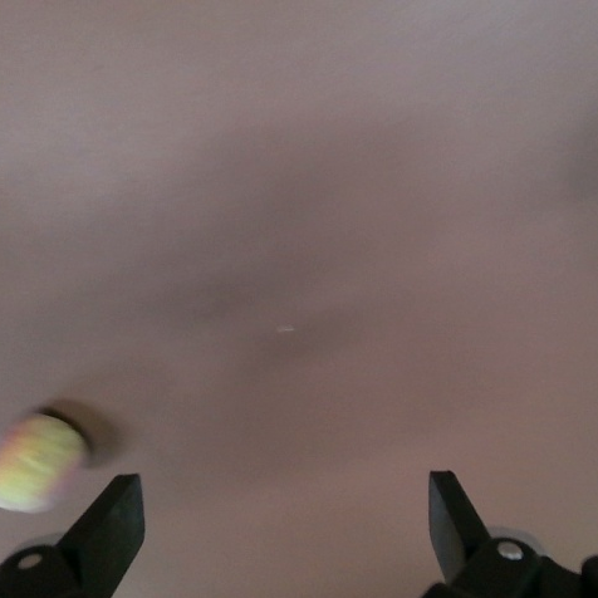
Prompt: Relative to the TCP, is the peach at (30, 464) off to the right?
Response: No

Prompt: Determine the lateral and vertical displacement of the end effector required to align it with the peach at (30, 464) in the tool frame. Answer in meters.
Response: Move the gripper 0.212 m left and 0.090 m down.

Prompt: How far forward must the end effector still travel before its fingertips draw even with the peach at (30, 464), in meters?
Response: It's 0.206 m.

